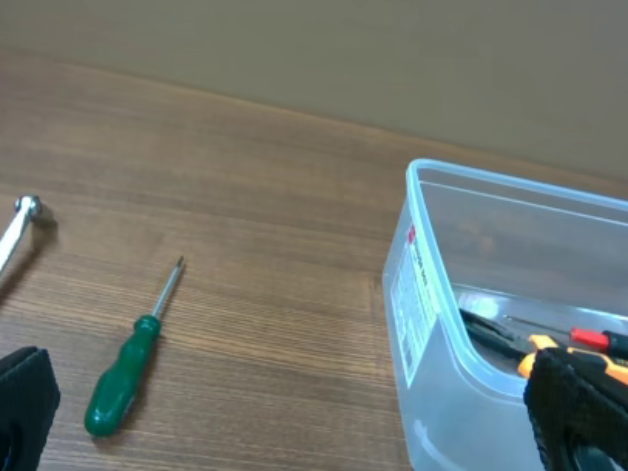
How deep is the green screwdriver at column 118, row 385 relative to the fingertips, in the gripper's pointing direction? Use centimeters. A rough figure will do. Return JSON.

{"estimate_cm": 11}

